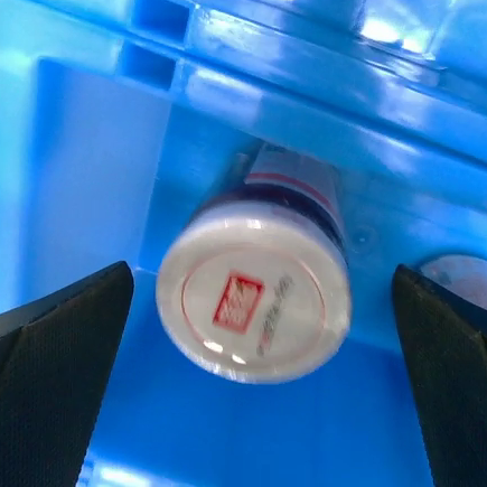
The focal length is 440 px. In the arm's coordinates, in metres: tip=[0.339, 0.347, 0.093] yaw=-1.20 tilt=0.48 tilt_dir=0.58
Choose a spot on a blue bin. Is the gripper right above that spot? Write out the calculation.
Blue bin: pixel (138, 83)
Going straight down, the gripper lands at: (260, 273)
Gap right in the image ~ -0.021 m
Gap up in the image ~ 0.065 m
Image right, in the arm's axes = (cos(yaw), sin(yaw)) = (cos(-1.20), sin(-1.20)) = (0.362, -0.932)
Image up, in the arm's axes = (-sin(yaw), cos(yaw)) = (0.932, 0.362)
Move = gap right * image right + gap up * image up = -0.021 * (0.362, -0.932) + 0.065 * (0.932, 0.362) = (0.053, 0.043) m
Target = tip + move = (0.339, 0.347) + (0.053, 0.043) = (0.392, 0.390) m
Distance to move = sqrt(0.053**2 + 0.043**2) = 0.068 m
Lined up (within 0.02 m)? 0.068 >= 0.02, so no
